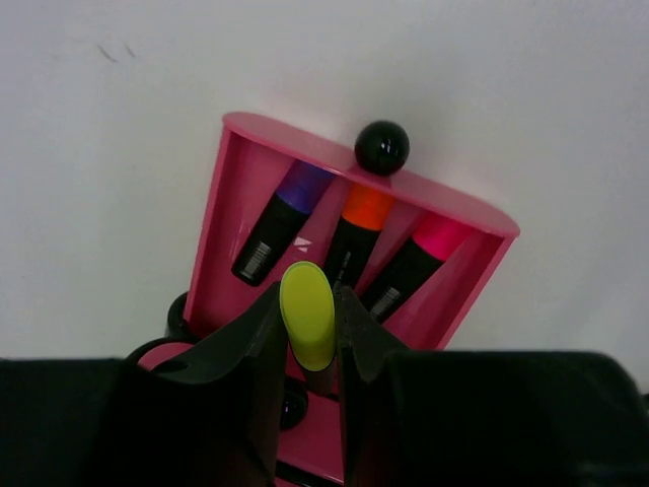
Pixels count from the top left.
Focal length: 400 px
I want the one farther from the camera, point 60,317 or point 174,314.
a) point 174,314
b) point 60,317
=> b)
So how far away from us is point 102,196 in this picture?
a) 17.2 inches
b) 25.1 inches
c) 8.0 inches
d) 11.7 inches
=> d)
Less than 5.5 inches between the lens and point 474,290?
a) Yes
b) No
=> b)
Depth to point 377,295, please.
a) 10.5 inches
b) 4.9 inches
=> a)
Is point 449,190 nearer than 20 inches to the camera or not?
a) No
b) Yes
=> b)
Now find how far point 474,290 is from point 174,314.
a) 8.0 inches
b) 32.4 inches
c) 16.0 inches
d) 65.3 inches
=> a)
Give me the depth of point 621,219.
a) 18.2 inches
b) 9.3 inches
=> b)
